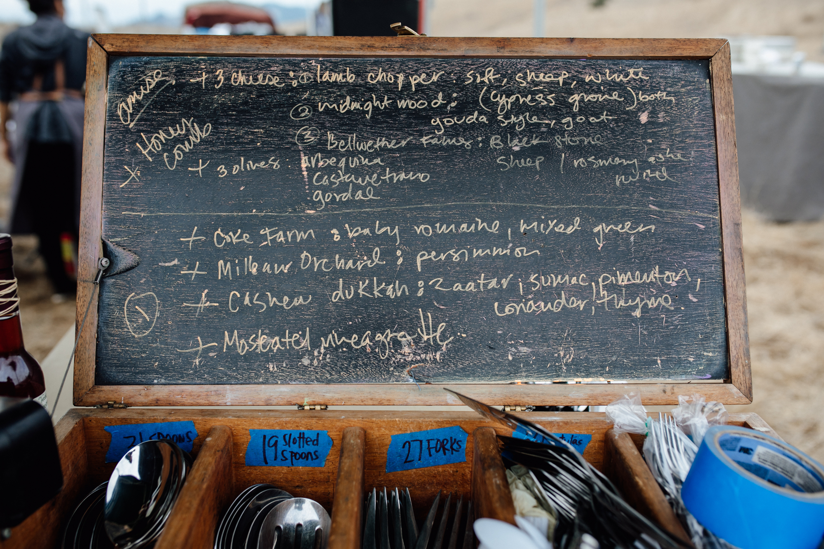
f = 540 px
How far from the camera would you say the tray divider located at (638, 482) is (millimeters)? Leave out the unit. 421
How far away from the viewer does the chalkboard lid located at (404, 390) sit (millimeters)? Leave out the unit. 489
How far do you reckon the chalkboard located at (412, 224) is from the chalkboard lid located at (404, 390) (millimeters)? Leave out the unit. 153
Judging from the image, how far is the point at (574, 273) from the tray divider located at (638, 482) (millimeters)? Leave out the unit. 185
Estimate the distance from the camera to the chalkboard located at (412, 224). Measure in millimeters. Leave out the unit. 506
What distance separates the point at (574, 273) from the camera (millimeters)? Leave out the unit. 505
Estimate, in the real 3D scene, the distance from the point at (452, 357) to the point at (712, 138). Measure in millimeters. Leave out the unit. 319
